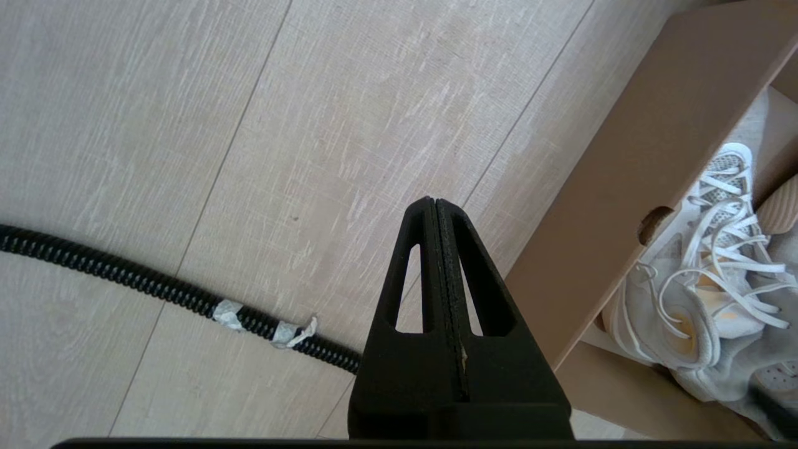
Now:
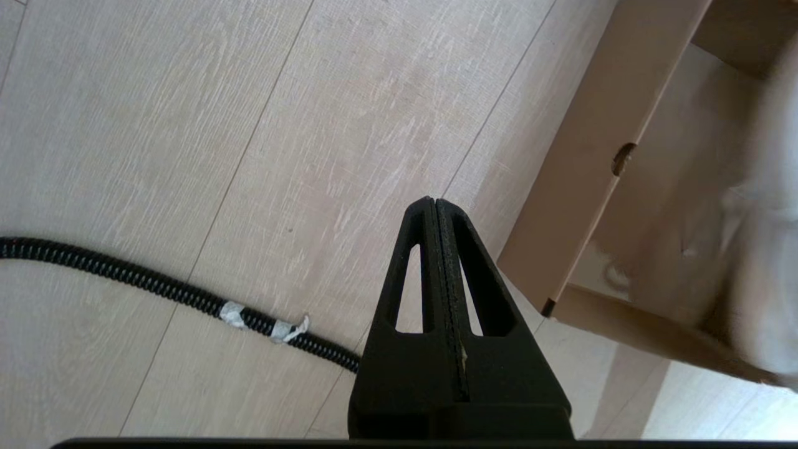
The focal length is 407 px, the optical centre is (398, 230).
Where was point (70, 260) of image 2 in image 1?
[34, 251]
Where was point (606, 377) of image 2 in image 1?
hidden
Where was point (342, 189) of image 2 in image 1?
[358, 170]
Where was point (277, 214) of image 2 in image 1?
[280, 199]
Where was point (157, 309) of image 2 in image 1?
[142, 306]
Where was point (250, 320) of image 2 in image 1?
[249, 322]
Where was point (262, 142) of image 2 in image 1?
[260, 111]
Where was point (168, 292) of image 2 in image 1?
[152, 288]
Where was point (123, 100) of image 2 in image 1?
[87, 56]
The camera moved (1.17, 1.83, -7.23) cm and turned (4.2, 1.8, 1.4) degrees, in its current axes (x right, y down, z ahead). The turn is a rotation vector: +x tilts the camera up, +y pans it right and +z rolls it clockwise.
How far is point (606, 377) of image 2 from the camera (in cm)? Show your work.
Match in image 1: hidden, so can't triangulate
Depth by eye ≈ 55.4 cm
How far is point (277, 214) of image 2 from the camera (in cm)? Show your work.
Match in image 1: (280, 199)
Lens distortion: small
Without the rotation = (280, 199) rotated by (-4.2, -1.8, -1.4) degrees = (266, 232)
Shift in y = 232 - 214 = 18 px
Pixels from centre = 232 - 230 = 2 px
Depth = (focal length * move down - pixels from centre * move ahead) / shift = (407 * 1.83 - 2 * (-7.23)) / 18 = (744.81 - (-14.46)) / 18 = 759.27 / 18 = 42.2 cm
